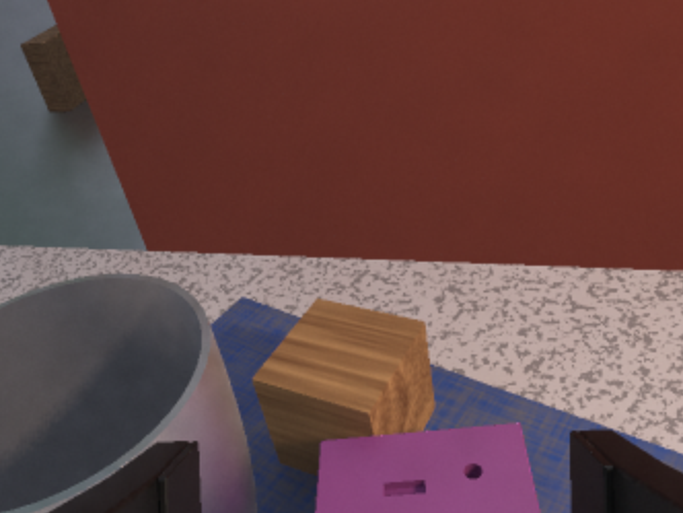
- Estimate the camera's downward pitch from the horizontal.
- About 35 degrees
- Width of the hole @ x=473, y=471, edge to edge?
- About 6 millimetres
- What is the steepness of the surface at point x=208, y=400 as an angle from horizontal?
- About 90 degrees
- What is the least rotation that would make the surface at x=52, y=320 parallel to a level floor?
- About 90 degrees
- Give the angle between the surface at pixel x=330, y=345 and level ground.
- About 0 degrees
